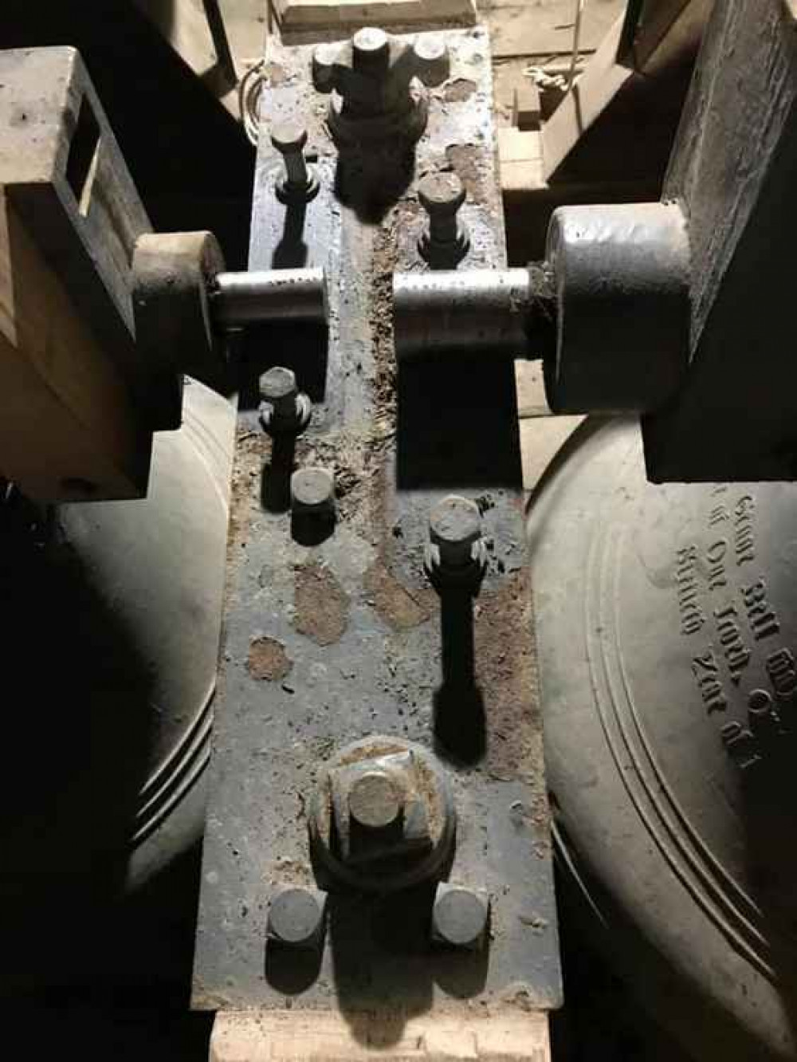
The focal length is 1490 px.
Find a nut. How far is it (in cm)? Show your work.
Position in the image: (382, 815)
Edges: (374, 889), (392, 738)
Span in pixels = √((392 − 374)² + (889 − 738)²) = 152 px
True span ≈ 8.3 cm
Distance from the camera = focal length × true span ÷ span in pixels = 1490 × 8.3 ÷ 152 = 81.4 cm
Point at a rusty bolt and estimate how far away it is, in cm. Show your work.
Position in the image: (442, 220)
Edges: (439, 173), (445, 268)
Span in pixels = √((445 − 439)² + (268 − 173)²) = 95 px
True span ≈ 6.3 cm
Distance from the camera = focal length × true span ÷ span in pixels = 1490 × 6.3 ÷ 95 = 98.8 cm
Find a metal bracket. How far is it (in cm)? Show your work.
Position in the image: (380, 616)
Edges: (380, 1003), (447, 36)
Span in pixels = √((447 − 380)² + (1003 − 36)²) = 969 px
True span ≈ 58.0 cm
Distance from the camera = focal length × true span ÷ span in pixels = 1490 × 58.0 ÷ 969 = 89.2 cm
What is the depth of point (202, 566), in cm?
112.3
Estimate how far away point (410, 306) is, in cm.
92.3
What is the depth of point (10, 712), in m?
1.043
